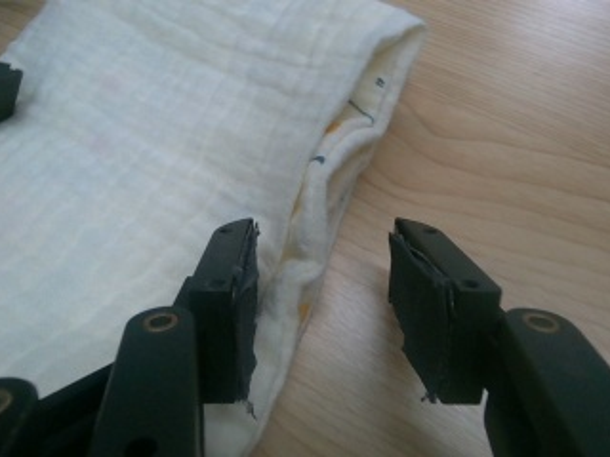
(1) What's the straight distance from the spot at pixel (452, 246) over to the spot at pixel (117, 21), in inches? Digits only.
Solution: 5.7
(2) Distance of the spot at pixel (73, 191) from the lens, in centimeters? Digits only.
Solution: 12.7
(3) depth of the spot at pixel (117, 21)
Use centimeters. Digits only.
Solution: 15.1
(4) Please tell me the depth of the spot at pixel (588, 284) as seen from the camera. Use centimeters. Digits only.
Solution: 11.7
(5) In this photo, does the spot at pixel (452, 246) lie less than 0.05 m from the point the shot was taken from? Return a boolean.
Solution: False
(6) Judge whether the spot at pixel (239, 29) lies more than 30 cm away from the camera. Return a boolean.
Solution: False
